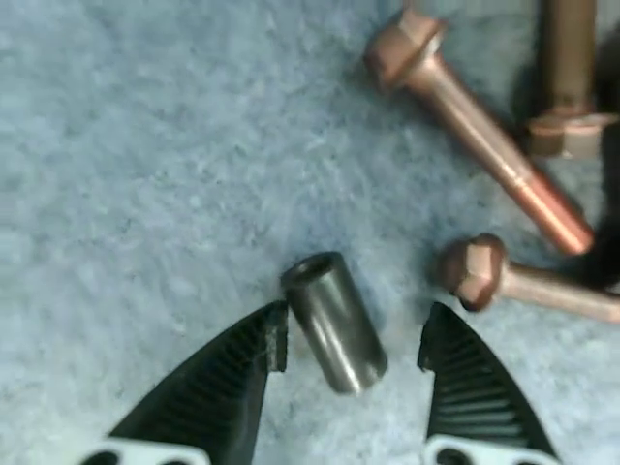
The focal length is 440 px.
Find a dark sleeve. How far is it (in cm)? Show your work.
Pixel: (334, 321)
Edge pixels: (306, 259), (365, 390)
Size in pixels = sqrt((365 - 306)^2 + (390 - 259)^2) = 144 px
Actual size ≈ 3.7 cm
Distance from the camera = focal length * actual size / size in pixels = 440 * 3.7 / 144 = 11.3 cm
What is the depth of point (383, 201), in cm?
11.3
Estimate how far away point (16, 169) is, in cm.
11.0
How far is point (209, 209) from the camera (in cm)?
11.3
